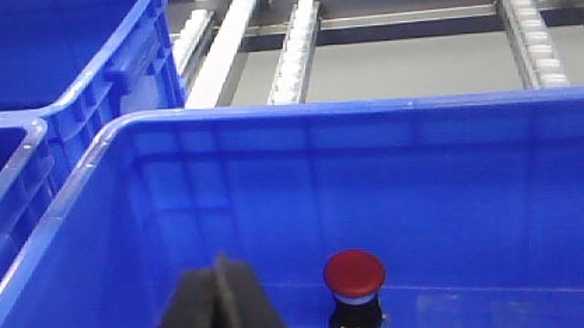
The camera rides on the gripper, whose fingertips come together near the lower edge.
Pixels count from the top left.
[request] Do you need to move left to be aligned with the red button seen at (355, 272)?
a. Yes b. No
[reply] b
[request] How far in front of the tool tip does the red button seen at (355, 272) sit along the gripper's axis, ignoring sideways offset?
a. 607 millimeters b. 279 millimeters c. 2882 millimeters d. 1323 millimeters
[reply] b
